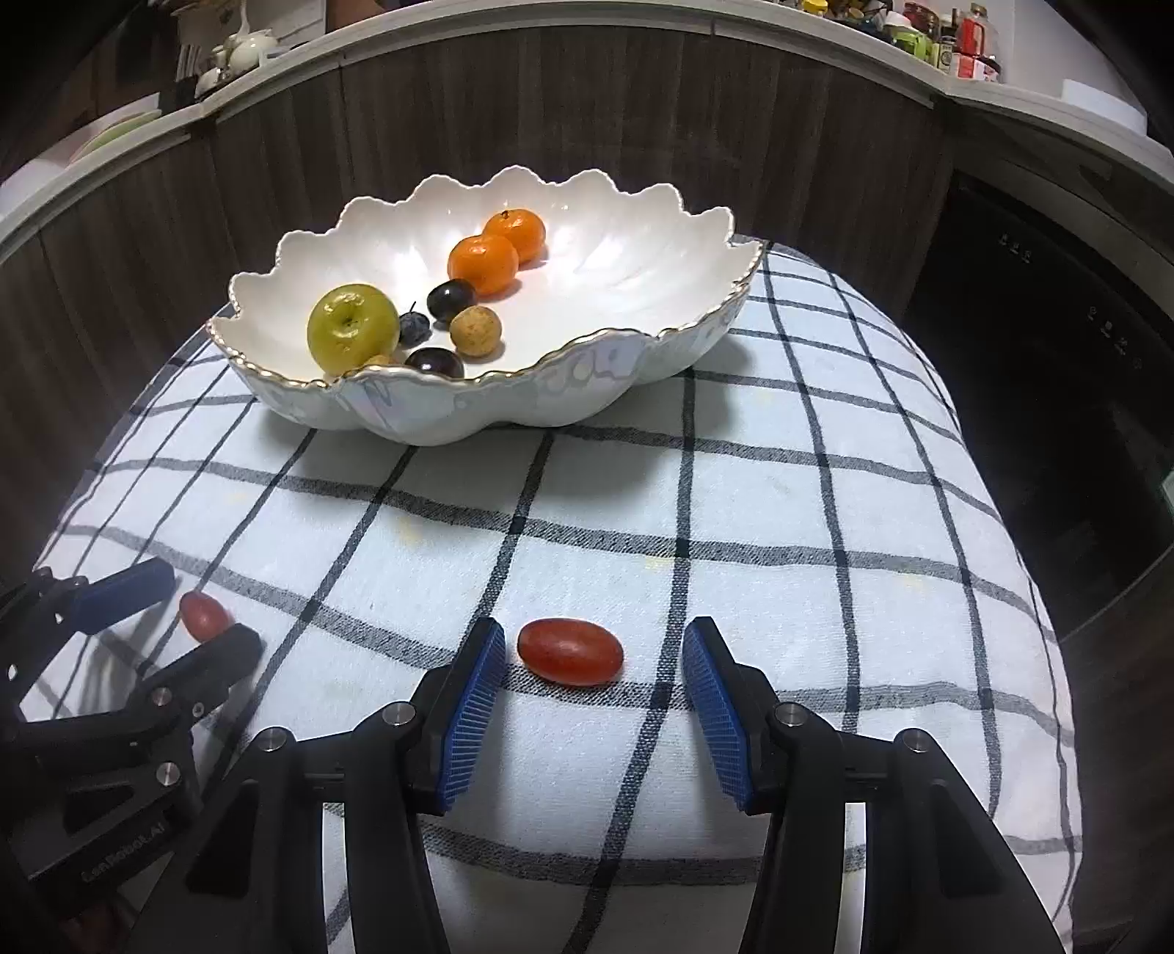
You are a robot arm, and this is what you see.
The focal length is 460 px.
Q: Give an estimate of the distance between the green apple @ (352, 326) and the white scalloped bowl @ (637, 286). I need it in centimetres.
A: The distance is about 16.5 centimetres.
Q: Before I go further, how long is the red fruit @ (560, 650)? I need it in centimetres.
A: It measures roughly 2.9 centimetres.
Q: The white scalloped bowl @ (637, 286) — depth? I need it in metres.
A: Estimated at 0.252 metres.
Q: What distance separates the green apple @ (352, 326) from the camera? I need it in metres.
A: About 0.170 metres.
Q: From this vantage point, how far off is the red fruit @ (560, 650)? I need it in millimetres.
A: 116 millimetres, roughly.
